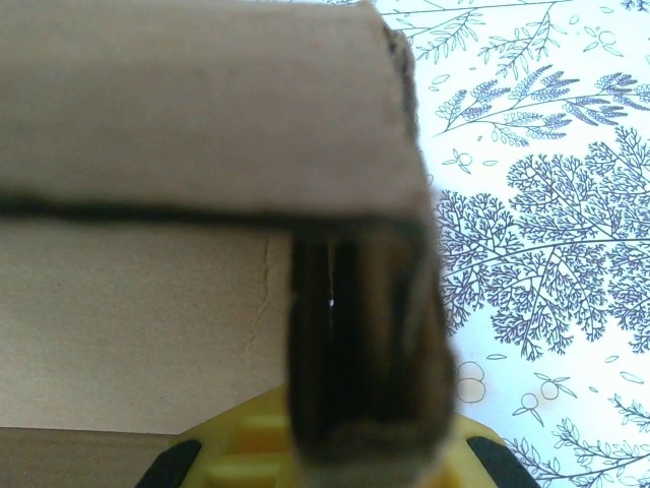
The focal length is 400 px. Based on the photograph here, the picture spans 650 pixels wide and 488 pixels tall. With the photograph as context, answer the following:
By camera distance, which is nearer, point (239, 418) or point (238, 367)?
point (239, 418)

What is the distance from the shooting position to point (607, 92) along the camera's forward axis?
0.593ft

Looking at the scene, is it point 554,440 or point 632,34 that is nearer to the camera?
point 554,440

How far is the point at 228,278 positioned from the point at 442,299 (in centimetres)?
8.4

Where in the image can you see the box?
(204, 102)

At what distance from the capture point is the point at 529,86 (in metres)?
0.180

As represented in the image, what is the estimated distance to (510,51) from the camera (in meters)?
0.184

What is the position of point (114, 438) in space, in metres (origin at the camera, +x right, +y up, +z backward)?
(-0.075, -0.068, -0.138)

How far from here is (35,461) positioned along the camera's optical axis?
0.135 meters

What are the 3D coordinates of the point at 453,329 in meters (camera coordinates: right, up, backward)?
(0.048, -0.033, -0.153)

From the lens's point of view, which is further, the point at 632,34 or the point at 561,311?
the point at 632,34

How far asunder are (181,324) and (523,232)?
0.140m

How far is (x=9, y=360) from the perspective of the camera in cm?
14.2

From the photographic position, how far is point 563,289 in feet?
0.519

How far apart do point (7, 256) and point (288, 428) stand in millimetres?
139

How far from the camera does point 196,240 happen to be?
0.144 meters

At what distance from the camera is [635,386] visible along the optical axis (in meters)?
0.150

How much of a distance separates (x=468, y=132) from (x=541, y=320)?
8.4 cm
